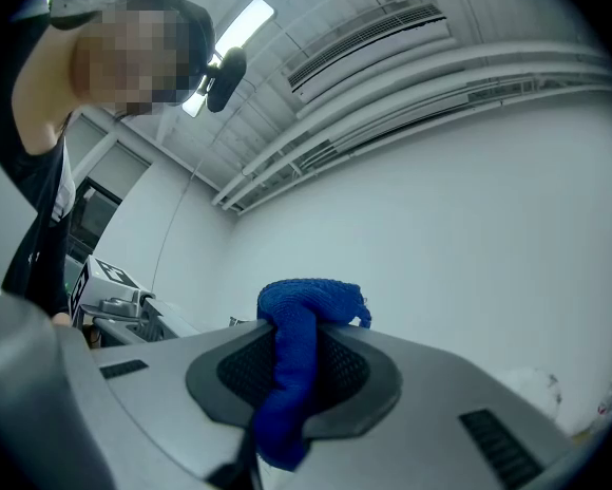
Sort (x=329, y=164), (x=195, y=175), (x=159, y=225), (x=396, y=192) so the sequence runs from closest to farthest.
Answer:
(x=396, y=192)
(x=329, y=164)
(x=159, y=225)
(x=195, y=175)

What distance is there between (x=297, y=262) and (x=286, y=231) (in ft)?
1.261

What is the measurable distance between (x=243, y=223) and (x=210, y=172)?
94.0 cm

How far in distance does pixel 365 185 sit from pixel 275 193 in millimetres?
1082

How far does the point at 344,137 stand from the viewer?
47.32 inches

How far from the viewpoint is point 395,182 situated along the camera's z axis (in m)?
0.958

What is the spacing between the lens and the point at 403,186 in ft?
2.958

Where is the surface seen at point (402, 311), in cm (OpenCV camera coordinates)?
(43.4, 29.7, 62.8)

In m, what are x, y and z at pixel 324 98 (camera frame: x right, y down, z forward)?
(0.148, -1.104, 0.942)

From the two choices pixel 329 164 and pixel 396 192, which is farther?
pixel 329 164

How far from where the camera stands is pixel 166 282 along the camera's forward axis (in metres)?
1.525

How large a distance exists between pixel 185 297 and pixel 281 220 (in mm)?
1567

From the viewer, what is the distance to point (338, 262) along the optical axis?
0.968 metres

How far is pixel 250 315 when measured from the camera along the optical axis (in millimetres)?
1229

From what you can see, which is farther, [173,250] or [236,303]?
[173,250]

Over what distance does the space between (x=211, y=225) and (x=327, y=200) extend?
1.772m

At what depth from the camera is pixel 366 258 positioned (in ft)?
2.836

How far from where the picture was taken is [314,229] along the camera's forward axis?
1233 millimetres

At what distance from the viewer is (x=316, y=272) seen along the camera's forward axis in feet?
3.402

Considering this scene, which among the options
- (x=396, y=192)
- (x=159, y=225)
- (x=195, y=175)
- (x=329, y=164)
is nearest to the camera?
(x=396, y=192)

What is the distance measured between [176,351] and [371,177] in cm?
131.7

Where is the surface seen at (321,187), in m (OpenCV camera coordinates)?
(0.146, -0.544, 1.449)

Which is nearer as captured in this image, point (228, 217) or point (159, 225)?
point (159, 225)
